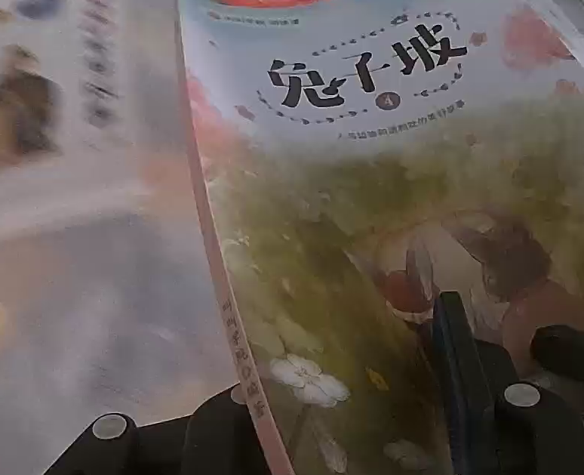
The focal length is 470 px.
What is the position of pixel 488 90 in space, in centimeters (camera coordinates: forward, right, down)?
(17.3, 8.1, -6.1)

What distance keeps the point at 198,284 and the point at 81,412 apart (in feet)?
0.323

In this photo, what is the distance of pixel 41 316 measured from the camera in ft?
0.748

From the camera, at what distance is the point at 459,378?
0.290 feet

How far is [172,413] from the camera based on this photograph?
0.224 metres

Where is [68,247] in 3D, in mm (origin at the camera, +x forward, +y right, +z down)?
(247, -130, 9)

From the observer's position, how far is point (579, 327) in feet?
0.427

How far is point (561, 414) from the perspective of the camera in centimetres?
7.0

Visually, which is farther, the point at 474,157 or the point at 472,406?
the point at 474,157

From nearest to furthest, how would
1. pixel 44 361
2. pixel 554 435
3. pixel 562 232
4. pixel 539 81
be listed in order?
1. pixel 554 435
2. pixel 562 232
3. pixel 539 81
4. pixel 44 361

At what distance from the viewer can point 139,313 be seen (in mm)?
241

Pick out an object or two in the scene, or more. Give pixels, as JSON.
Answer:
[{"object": "thin picture book", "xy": [391, 167]}]

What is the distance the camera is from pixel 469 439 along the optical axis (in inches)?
2.95

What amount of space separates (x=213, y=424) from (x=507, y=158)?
0.468ft

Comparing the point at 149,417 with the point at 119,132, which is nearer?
the point at 149,417

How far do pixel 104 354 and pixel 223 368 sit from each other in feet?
0.212

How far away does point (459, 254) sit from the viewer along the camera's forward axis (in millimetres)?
147

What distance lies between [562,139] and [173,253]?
0.677 feet
